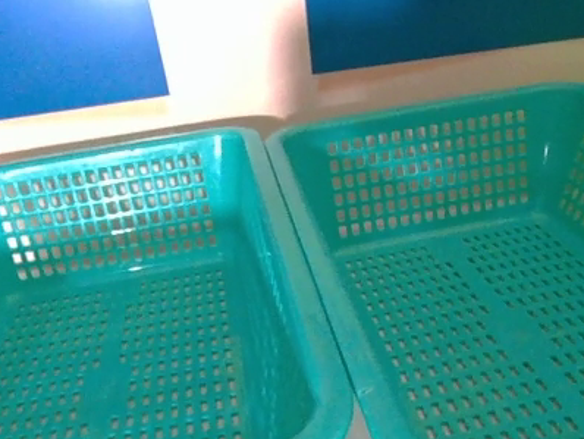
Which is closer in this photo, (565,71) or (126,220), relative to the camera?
(126,220)

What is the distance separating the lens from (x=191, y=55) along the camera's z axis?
493mm

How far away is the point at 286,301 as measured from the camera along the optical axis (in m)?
0.26

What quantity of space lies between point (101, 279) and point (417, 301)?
257mm

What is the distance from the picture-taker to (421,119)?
461 millimetres

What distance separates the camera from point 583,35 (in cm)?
52.1

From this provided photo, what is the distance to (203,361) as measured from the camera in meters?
0.38

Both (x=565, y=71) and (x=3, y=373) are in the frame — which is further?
(x=565, y=71)

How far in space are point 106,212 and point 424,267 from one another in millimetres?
258

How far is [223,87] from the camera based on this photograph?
19.99 inches

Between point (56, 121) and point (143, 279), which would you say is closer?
point (143, 279)

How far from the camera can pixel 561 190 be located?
473 mm

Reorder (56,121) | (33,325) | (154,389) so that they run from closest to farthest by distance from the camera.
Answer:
(154,389) < (33,325) < (56,121)

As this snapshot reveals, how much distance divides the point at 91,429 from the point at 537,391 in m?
0.26

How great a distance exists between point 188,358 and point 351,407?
213 mm

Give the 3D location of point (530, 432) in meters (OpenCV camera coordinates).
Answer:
(0.125, 0.112, 0.292)

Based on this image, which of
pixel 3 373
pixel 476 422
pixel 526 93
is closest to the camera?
pixel 476 422

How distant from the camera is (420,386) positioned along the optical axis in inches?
13.00

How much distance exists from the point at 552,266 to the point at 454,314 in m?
0.09

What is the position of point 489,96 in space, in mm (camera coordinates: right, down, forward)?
(158, -98, 469)

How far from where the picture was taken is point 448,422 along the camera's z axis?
30.5cm

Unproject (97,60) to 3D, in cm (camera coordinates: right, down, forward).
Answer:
(-16.0, -12.9, 48.7)

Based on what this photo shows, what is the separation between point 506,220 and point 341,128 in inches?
6.42
